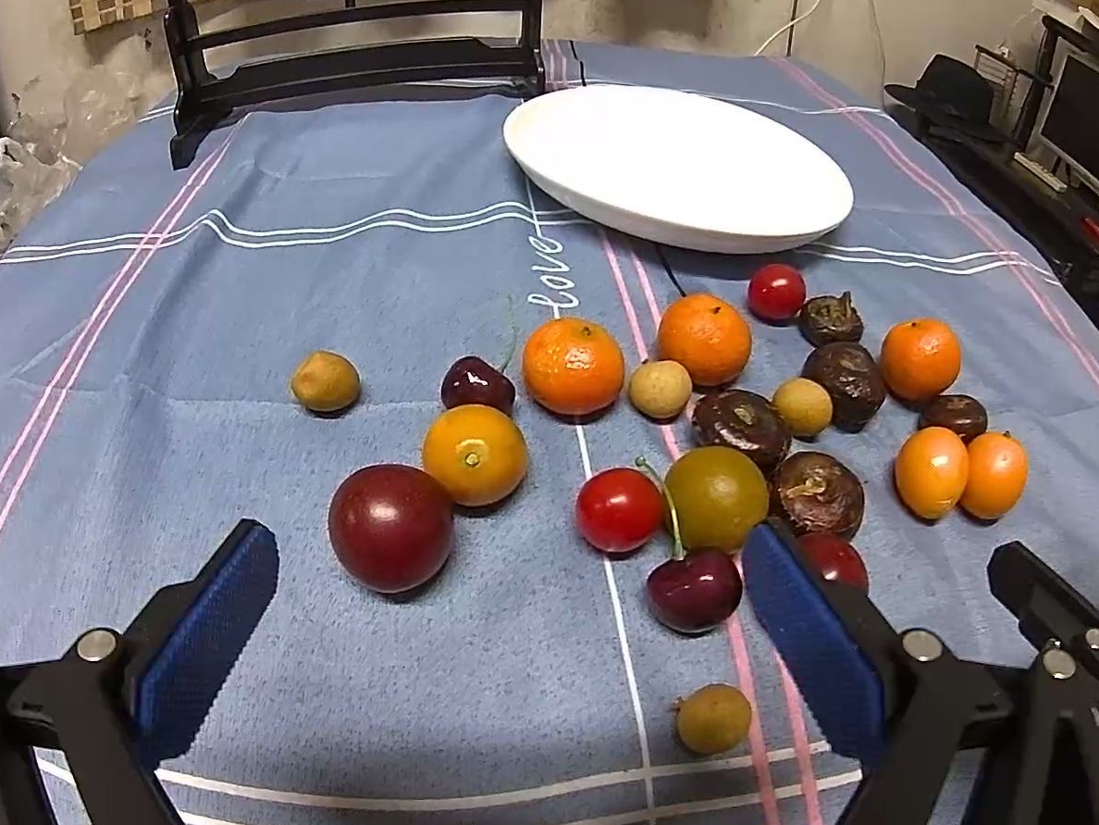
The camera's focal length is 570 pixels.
Seen from the camera, of the blue tablecloth located at (240, 333) and the lone longan located at (713, 719) the further one is the blue tablecloth.
Comparing the small orange located at (473, 454) with the dark cherry located at (693, 590), the object at greater depth is the small orange.
Side to side, the width of the dark red plum located at (389, 539) is about 4.0 cm.
